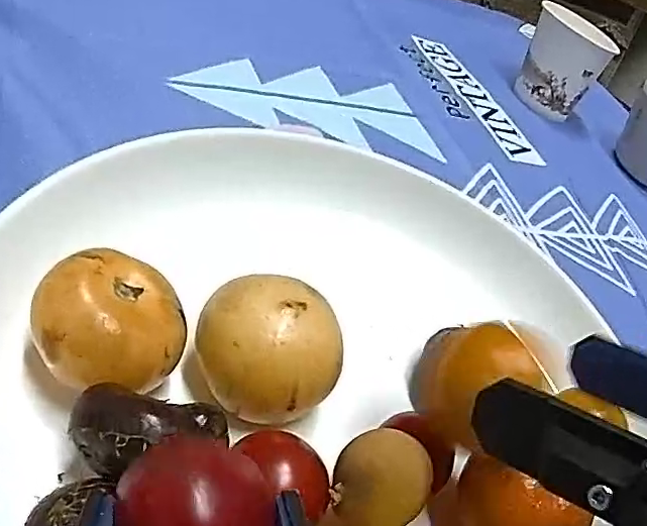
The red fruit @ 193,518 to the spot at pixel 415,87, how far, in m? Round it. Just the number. 0.38
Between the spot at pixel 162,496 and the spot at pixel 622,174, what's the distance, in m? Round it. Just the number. 0.48
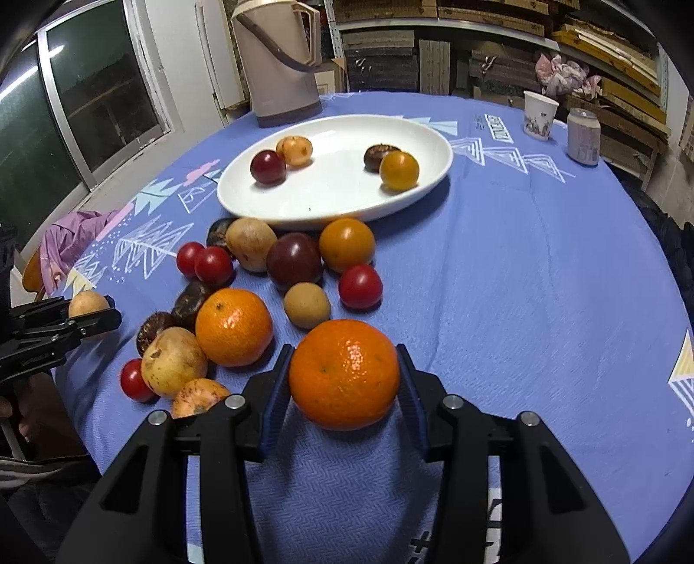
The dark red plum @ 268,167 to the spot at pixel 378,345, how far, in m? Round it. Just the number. 0.24
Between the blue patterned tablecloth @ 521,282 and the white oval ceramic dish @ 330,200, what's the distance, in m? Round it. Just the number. 0.18
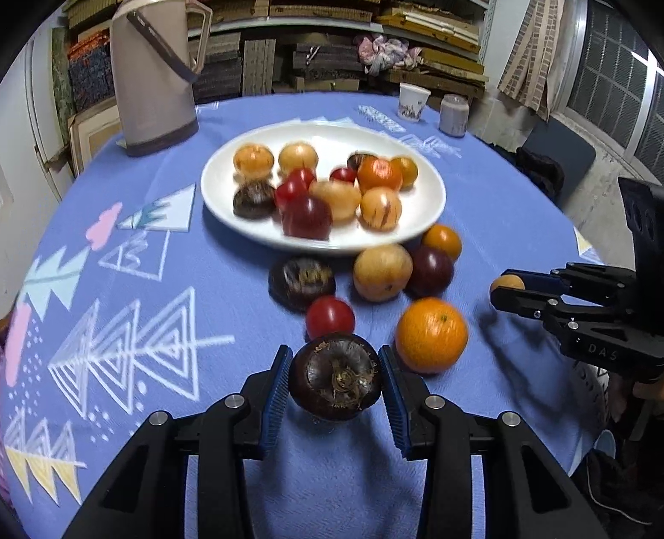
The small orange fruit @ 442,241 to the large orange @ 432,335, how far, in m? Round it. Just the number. 0.09
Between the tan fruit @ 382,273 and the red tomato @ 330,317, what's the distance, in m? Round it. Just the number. 0.04
